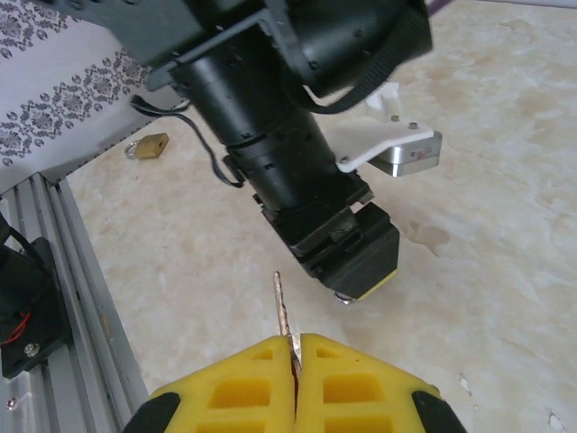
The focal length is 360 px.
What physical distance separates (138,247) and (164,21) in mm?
337

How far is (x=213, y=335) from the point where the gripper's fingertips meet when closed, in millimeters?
249

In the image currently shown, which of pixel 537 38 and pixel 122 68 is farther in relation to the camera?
pixel 122 68

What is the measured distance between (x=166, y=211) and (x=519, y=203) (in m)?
0.393

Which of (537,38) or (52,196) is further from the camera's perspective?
(52,196)

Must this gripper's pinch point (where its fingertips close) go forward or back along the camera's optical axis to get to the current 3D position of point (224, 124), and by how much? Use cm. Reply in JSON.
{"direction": "forward", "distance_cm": 9.1}

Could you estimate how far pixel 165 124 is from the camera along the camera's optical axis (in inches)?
24.18

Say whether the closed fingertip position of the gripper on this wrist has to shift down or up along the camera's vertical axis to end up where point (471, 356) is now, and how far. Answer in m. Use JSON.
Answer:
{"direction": "down", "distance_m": 0.062}

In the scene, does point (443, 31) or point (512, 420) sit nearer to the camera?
point (512, 420)

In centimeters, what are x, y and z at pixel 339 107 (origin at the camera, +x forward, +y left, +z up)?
(17.6, -2.5, 5.6)

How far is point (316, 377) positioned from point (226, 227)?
34.6cm

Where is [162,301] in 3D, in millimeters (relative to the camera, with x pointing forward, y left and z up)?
(364, 130, -84)

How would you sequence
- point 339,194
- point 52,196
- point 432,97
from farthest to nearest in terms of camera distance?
point 52,196 > point 432,97 > point 339,194

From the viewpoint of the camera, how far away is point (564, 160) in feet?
1.094

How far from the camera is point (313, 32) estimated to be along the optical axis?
15.3 centimetres

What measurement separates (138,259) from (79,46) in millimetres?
419

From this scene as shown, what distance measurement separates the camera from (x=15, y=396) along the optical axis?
0.339 meters

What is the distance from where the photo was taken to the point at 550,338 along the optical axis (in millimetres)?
244

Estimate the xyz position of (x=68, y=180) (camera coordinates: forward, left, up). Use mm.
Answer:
(589, 370, 66)

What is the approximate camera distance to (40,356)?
35.6 centimetres

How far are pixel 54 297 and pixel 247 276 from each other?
23.4 cm

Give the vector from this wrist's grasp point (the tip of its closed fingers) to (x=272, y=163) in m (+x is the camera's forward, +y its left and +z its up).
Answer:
(0.107, 0.010, 0.067)

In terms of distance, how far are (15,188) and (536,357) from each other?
0.781 meters

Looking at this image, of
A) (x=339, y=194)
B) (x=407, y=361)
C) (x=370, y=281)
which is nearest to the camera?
(x=339, y=194)

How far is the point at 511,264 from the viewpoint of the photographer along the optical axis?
11.20 inches

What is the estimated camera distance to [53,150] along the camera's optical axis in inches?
25.22

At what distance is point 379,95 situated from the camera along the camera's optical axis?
0.245 meters
